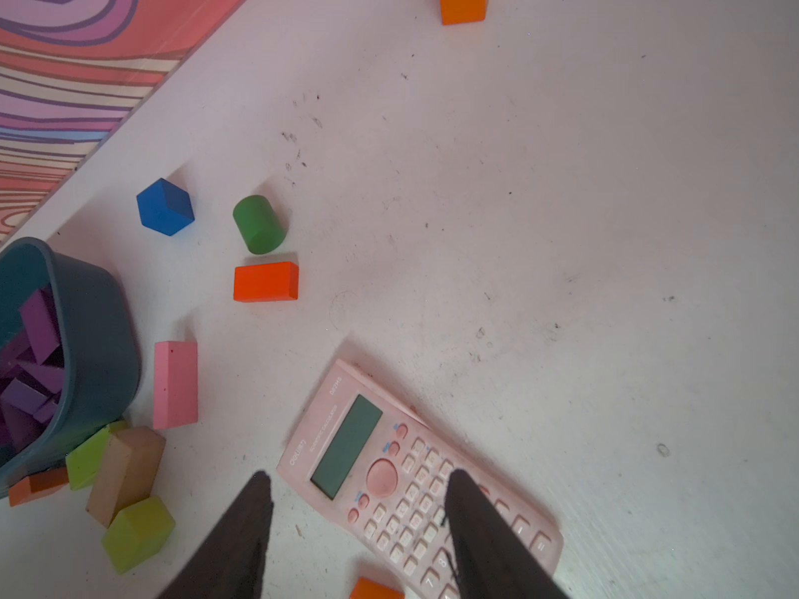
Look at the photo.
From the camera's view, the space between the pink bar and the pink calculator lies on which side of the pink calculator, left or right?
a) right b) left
b)
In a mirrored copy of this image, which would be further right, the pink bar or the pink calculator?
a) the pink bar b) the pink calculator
a)
